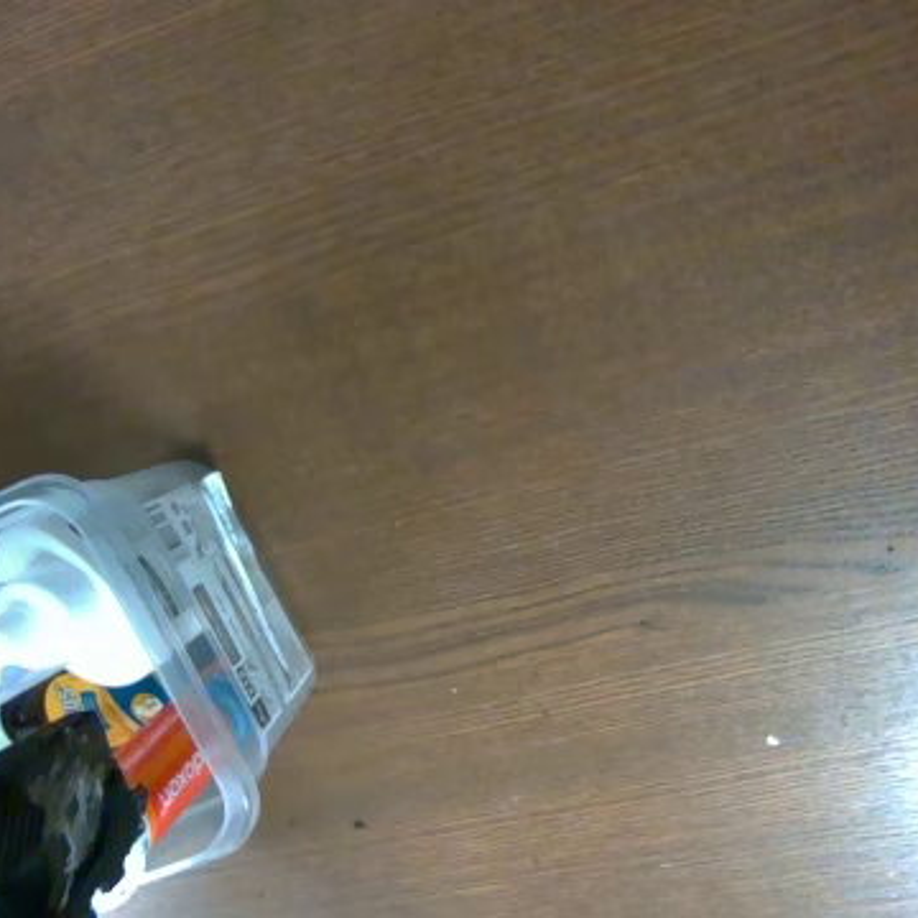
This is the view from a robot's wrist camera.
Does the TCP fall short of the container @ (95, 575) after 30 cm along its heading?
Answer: no
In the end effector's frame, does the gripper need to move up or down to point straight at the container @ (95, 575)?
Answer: down
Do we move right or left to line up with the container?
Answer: left
